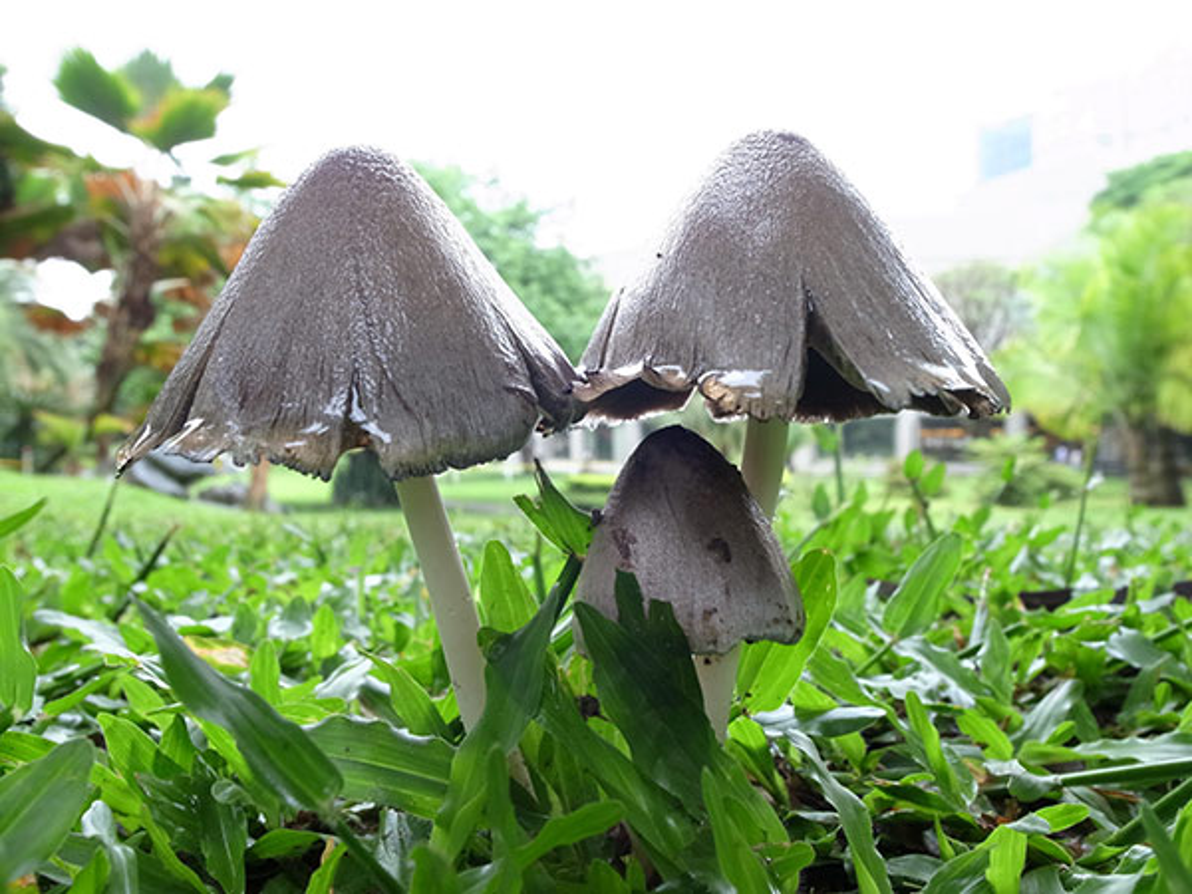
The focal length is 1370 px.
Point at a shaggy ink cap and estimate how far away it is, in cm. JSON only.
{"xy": [368, 362], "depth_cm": 19.5}
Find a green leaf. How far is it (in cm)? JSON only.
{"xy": [499, 716], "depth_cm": 20.5}
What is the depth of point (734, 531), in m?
0.21
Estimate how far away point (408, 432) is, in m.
0.19
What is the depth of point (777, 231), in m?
0.21
